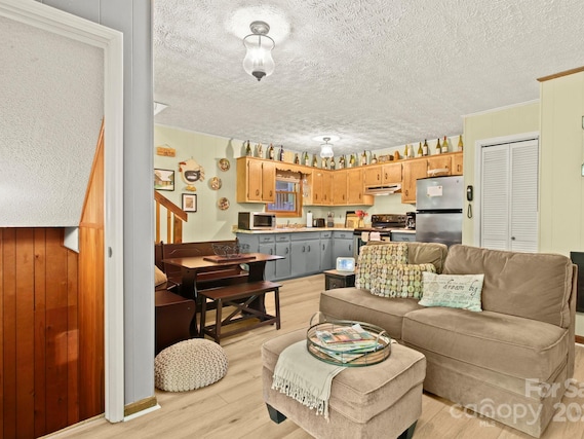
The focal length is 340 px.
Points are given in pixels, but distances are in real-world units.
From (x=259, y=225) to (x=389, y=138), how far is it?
268cm

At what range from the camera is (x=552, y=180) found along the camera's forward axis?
10.8 ft

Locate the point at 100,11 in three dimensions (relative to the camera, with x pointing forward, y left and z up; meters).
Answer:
(1.83, 1.01, 1.09)

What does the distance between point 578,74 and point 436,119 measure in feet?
5.50

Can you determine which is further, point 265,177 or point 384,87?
point 265,177

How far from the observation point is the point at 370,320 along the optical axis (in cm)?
252

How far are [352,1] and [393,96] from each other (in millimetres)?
1818

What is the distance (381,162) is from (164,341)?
16.6 feet

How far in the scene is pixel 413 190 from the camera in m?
5.88

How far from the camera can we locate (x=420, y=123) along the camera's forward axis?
4865 mm

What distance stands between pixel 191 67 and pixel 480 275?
3002 mm

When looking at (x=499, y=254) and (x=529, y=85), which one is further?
(x=529, y=85)

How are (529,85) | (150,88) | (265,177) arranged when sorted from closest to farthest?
(150,88) < (529,85) < (265,177)

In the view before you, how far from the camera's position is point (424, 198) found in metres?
5.27

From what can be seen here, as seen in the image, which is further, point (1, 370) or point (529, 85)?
point (529, 85)

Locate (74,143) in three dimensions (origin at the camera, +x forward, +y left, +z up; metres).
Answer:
(2.09, 1.30, 0.45)

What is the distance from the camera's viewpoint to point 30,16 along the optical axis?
5.31ft

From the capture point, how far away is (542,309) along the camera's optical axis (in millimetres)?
2133

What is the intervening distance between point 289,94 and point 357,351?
9.70ft

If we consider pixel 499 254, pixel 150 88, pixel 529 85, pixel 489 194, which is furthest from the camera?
pixel 489 194

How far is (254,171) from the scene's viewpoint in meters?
5.95

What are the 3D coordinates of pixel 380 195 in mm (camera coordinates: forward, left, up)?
(6817, -1778, 474)

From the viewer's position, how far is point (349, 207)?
7.42 meters
